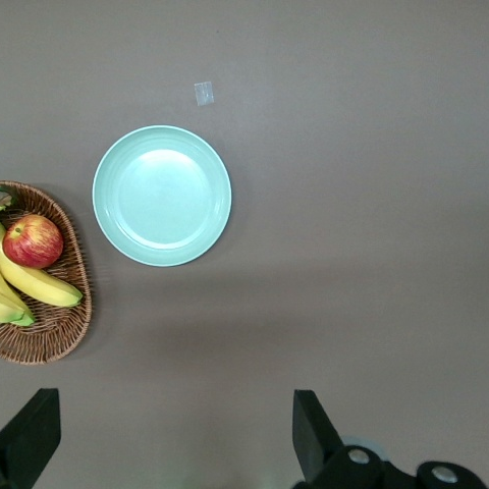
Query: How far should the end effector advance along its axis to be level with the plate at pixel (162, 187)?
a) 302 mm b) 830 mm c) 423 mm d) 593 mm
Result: c) 423 mm
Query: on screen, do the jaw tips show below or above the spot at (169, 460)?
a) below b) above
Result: b) above
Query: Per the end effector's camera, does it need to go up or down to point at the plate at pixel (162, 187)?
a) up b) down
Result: a) up
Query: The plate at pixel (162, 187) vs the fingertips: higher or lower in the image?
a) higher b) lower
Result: a) higher
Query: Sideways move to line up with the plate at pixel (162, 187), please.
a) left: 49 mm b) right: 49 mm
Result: a) left: 49 mm
